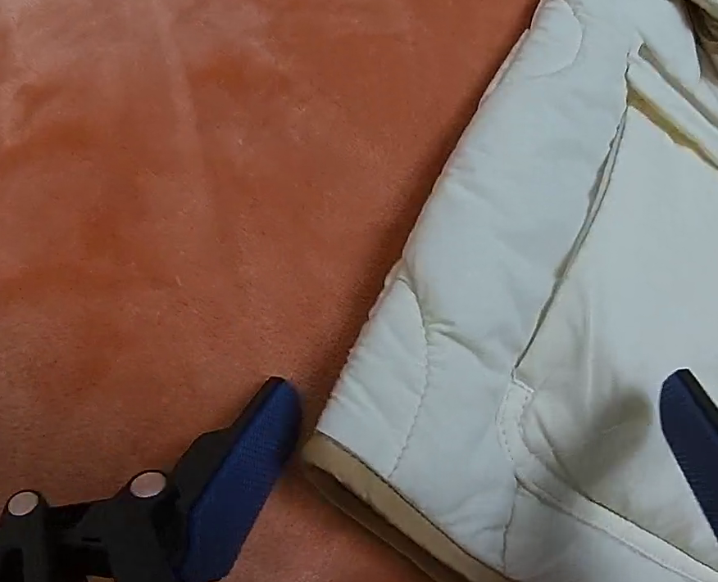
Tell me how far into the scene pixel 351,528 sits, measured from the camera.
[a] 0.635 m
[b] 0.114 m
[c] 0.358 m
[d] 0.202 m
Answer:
b
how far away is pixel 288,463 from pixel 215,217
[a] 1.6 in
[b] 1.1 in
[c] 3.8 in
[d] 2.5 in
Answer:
d
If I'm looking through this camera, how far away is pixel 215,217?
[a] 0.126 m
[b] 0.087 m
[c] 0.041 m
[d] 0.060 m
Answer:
a
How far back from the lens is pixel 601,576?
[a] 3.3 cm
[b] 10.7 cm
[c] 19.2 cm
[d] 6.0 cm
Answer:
b
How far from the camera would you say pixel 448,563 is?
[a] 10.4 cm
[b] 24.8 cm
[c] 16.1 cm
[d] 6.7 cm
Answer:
a
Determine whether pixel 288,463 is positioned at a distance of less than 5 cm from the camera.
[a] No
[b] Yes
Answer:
a
